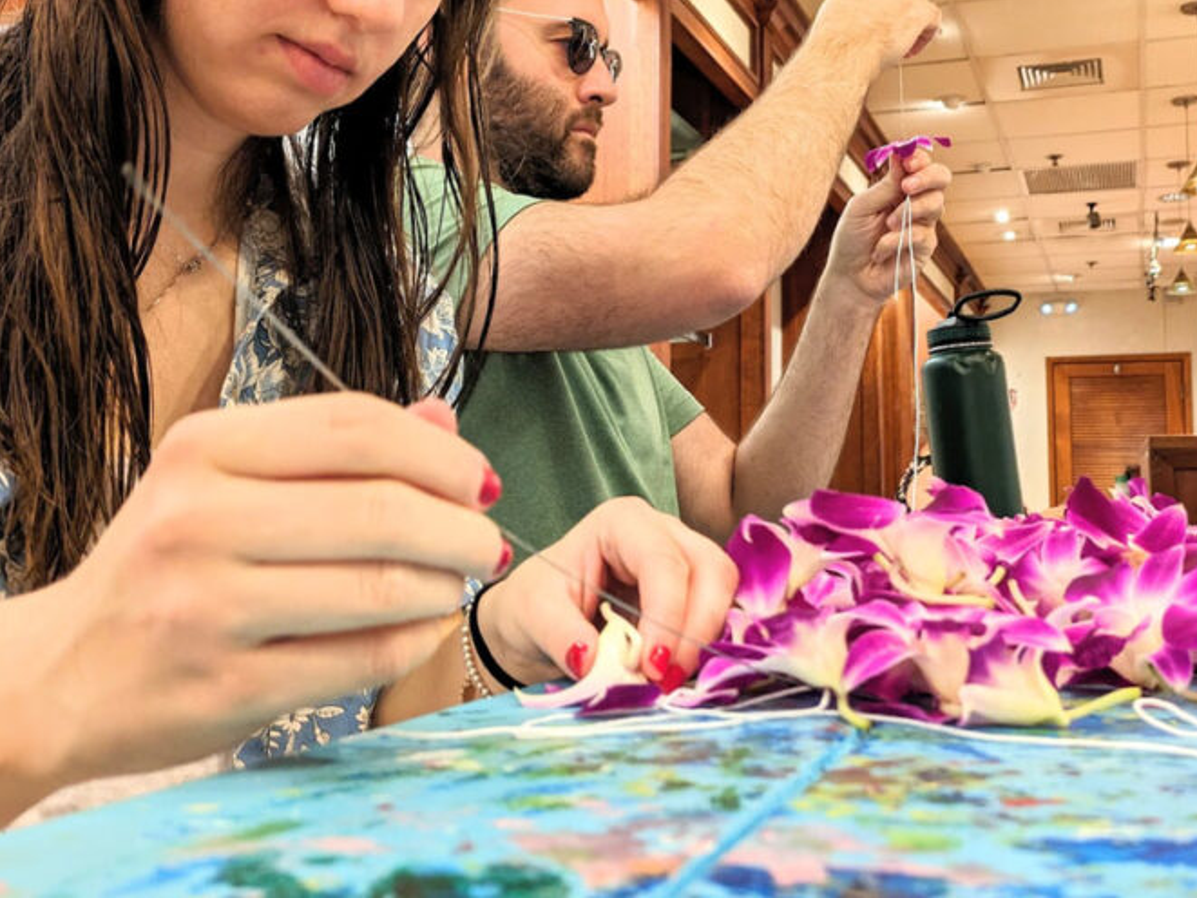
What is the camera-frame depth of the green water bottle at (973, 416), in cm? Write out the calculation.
Opposite edges: (992, 289), (994, 516)
Actual span across the line of sight ~ 25.8 cm
Span in pixels = sqrt((994 - 992)**2 + (516 - 289)**2) = 227 px
Focal length ~ 1250 px
Distance = focal length * actual span / span in pixels = 1250 * 25.8 / 227 = 142.1 cm
